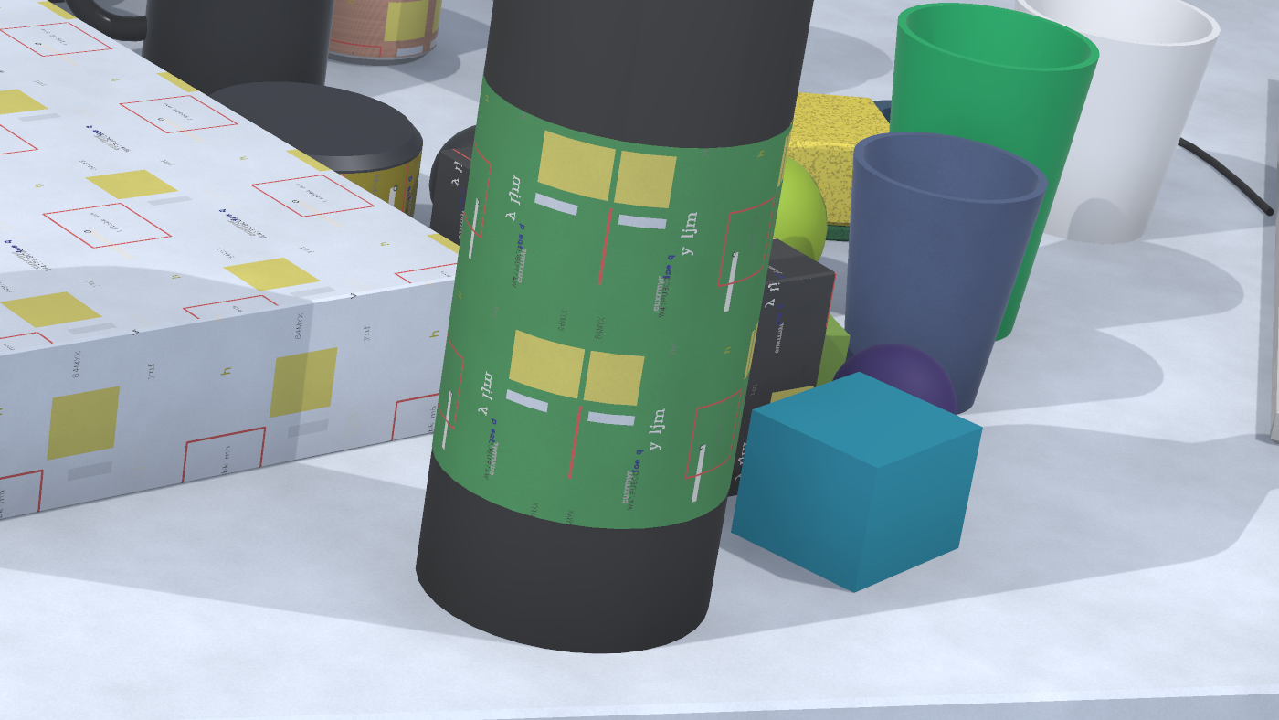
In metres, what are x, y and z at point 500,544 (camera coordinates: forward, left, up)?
(1.026, 0.040, -0.052)

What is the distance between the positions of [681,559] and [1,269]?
22.8cm

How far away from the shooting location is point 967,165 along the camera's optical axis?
4.102ft

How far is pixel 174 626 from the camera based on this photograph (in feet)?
3.323

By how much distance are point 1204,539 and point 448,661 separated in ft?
0.933

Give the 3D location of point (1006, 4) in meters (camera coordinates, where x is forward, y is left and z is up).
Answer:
(1.709, -0.173, 0.168)

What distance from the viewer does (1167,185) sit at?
4.911ft

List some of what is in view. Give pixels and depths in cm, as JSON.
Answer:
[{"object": "cup", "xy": [1126, 110], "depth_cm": 138.9}]

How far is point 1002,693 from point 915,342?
197 millimetres

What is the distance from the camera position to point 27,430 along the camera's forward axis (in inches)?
41.34

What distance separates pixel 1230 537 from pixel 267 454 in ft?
1.032

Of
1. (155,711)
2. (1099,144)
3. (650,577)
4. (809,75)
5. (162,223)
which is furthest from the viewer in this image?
(809,75)

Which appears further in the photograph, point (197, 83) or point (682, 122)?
point (197, 83)

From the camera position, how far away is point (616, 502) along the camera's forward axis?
1016 millimetres

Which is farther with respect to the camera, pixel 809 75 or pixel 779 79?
pixel 809 75

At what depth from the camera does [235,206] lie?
116.6 centimetres

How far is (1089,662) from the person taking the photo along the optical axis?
1077 millimetres

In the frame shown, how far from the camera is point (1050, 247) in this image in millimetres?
1407
